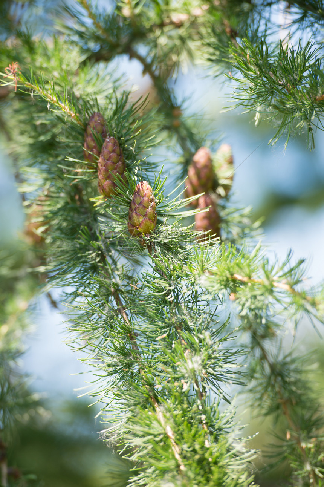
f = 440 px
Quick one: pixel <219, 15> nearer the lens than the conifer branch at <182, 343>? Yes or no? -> no
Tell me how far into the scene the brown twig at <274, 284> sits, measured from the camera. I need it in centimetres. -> about 23.8 centimetres
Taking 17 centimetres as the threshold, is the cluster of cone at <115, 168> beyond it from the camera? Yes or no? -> yes
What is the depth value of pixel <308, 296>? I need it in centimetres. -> about 23.2 centimetres
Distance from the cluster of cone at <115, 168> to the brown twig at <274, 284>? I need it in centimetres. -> about 11.5 centimetres
